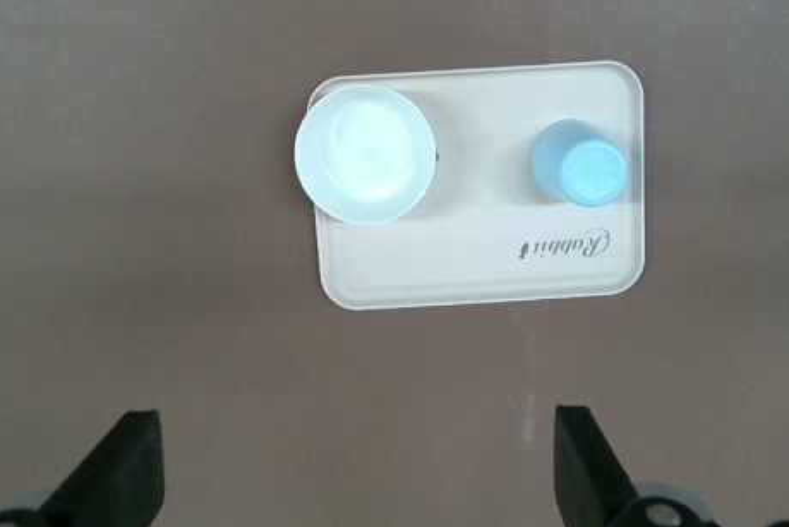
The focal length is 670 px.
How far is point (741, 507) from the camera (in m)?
0.66
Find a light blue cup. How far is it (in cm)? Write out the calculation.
Location: (578, 169)
Edge pixels: (558, 200), (599, 132)
Span in the image = sqrt((599 - 558)^2 + (200 - 132)^2) = 79 px
Physical span ≈ 6.4 cm
Distance = focal length * physical span / span in the image = 670 * 6.4 / 79 = 54.3 cm
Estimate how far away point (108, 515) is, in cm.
12.3
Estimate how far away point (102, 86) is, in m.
0.60
